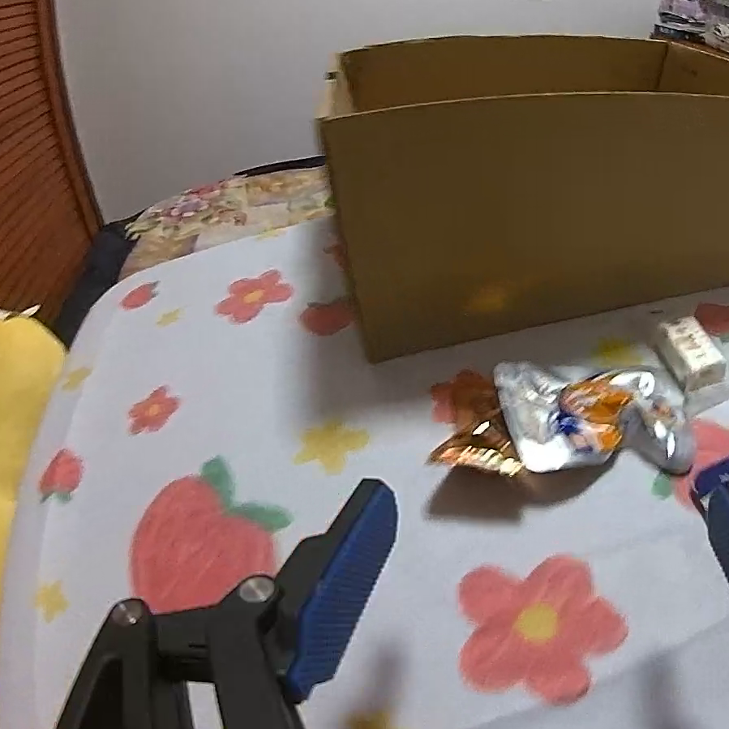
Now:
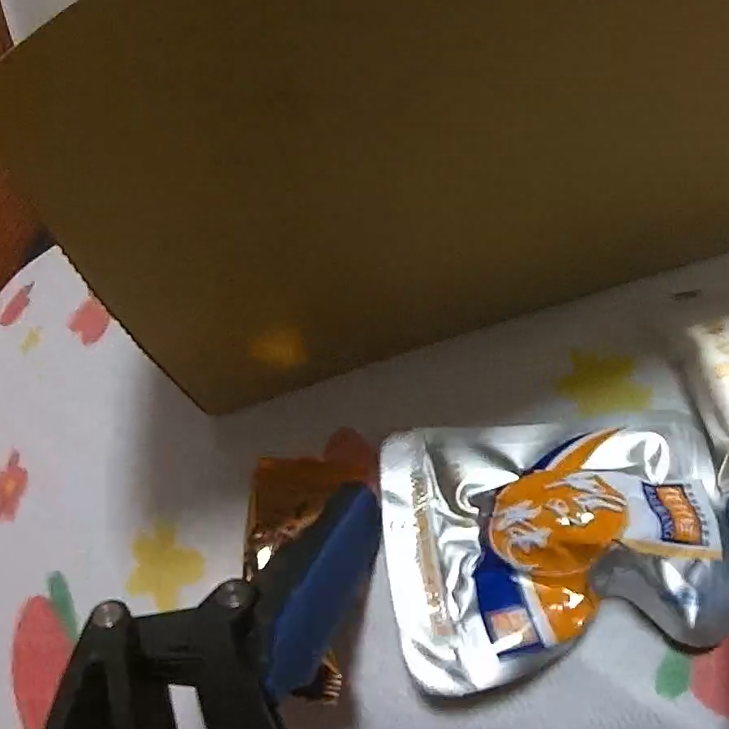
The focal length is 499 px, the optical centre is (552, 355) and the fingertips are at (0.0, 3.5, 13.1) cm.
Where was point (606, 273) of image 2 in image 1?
[616, 298]
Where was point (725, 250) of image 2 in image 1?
[686, 291]
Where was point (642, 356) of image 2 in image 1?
[636, 342]
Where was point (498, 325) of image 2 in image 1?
[555, 323]
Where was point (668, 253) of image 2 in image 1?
[651, 289]
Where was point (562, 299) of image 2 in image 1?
[591, 312]
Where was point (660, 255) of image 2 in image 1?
[646, 290]
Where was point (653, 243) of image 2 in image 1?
[642, 282]
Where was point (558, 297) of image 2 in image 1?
[589, 310]
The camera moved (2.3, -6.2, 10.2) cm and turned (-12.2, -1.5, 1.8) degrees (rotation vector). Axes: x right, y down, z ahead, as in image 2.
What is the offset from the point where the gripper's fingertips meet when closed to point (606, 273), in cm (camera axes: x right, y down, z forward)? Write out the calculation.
In image 1: (616, 298)
Lens distortion: small
Corrected for the turn = (616, 298) rotated by (12.2, 1.5, -1.8) degrees = (629, 183)
Disparity in y = 183 − 273 = -90 px
Pixels from centre = 183 − 355 = -172 px
Depth = (focal length × move down − pixels from centre × move ahead) ÷ disparity = (499 × (-6.2) − (-172) × 10.2) ÷ (-90) = (-3093.8 − (-1754.4)) ÷ (-90) = -1339.4 ÷ (-90) = 14.9 cm
Right of the camera = (x − centre x) × depth ÷ focal length = (606 − 552) × 14.9 ÷ 499 = 1.6 cm
Down from the camera = (y − centre y) × depth ÷ focal length = (273 − 355) × 14.9 ÷ 499 = -2.4 cm
Offset = (right, down, depth) − fingertips = (1.6, -2.4, 14.9) − (0.0, 3.5, 13.1) = (1.6, -5.9, 1.8) cm
If I closed now, would that point be between the fingertips? no
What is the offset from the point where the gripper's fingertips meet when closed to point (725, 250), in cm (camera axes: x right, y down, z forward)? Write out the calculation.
In image 1: (686, 291)
Lens distortion: small
Corrected for the turn = (686, 291) rotated by (12.2, 1.5, -1.8) degrees = (704, 172)
Disparity in y = 172 − 250 = -78 px
Pixels from centre = 172 − 355 = -183 px
Depth = (focal length × move down − pixels from centre × move ahead) ÷ disparity = (499 × (-6.2) − (-183) × 10.2) ÷ (-78) = (-3093.8 − (-1866.6)) ÷ (-78) = -1227.2 ÷ (-78) = 15.7 cm
Right of the camera ≈ 5.7 cm
Down from the camera ≈ -3.5 cm
Offset = (right, down, depth) − fingertips = (5.7, -3.5, 15.7) − (0.0, 3.5, 13.1) = (5.7, -7.0, 2.6) cm
If I closed now, would that point be between the fingertips? no
